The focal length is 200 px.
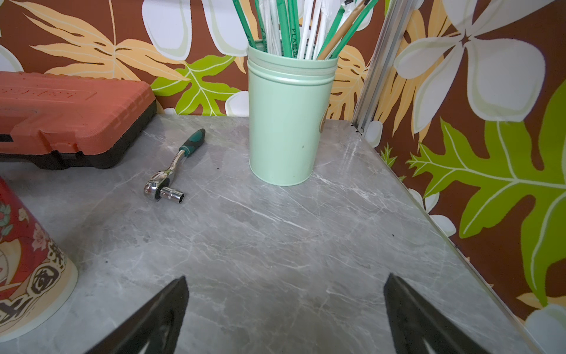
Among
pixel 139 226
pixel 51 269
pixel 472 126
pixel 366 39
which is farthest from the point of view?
pixel 366 39

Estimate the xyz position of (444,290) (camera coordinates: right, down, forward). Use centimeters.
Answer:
(16.9, 11.0, 20.5)

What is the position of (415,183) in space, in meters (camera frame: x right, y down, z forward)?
(0.251, 0.013, 0.372)

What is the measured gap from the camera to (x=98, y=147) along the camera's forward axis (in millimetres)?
250

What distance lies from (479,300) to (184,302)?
0.908 feet

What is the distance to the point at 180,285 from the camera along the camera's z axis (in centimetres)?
9.2

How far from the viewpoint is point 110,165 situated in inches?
10.76

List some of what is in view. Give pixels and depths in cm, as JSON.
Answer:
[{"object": "mint-green straw cup", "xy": [287, 123], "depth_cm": 23.2}, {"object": "ratchet", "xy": [156, 186], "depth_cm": 23.6}]

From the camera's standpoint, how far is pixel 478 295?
0.675 ft

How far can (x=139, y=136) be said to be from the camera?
1.112 feet

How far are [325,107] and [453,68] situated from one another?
226 millimetres

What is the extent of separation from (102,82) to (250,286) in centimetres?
40.7

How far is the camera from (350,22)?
196 mm

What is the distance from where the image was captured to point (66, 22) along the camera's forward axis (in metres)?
0.33

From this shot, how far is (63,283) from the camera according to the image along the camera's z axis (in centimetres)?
16.3

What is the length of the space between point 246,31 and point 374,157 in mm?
290

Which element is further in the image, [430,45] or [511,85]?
[430,45]
